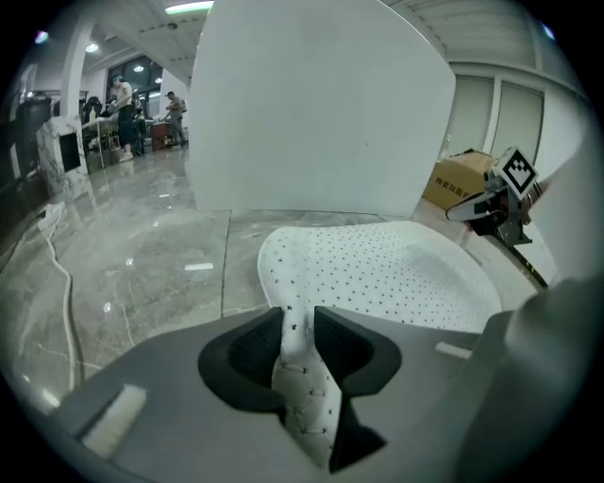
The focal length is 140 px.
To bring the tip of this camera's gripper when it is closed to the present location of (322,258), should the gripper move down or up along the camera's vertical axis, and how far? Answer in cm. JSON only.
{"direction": "up", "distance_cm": 3.1}

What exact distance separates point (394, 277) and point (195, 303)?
0.234 m

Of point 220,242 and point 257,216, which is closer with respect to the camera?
point 220,242

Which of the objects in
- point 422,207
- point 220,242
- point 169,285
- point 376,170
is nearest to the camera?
point 169,285

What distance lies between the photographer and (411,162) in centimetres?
31.3

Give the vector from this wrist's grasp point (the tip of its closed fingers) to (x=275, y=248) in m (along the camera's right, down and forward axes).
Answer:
(-0.032, -0.043, 0.043)

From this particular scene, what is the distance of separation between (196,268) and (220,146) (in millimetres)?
200

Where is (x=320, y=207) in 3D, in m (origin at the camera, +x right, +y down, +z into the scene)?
(0.055, -0.076, 0.331)

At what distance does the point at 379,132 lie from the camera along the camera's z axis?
0.248m

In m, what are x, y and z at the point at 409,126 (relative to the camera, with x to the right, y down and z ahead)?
(0.282, -0.283, 0.246)

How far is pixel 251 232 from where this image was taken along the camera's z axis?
22.8 cm

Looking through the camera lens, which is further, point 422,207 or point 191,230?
point 422,207

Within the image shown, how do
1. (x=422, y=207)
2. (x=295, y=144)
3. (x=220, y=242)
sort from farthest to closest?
(x=422, y=207)
(x=295, y=144)
(x=220, y=242)

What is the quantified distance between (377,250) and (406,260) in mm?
50

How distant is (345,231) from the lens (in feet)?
0.726

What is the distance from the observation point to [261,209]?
0.294m

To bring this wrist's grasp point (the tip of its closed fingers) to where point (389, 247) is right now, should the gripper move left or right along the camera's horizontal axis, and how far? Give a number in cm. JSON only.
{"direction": "right", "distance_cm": 14.3}

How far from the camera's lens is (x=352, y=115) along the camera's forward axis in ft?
0.713

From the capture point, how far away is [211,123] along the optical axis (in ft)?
0.565

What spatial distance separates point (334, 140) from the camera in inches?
9.56

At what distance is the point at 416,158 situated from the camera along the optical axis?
1.008 feet

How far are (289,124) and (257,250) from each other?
0.727 feet

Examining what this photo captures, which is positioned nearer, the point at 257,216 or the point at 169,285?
the point at 169,285

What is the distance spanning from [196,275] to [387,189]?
0.463m

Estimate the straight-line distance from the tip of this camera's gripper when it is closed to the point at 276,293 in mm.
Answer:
29

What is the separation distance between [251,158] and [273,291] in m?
0.227

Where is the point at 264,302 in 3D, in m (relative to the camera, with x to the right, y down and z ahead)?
(-0.034, 0.067, 0.141)
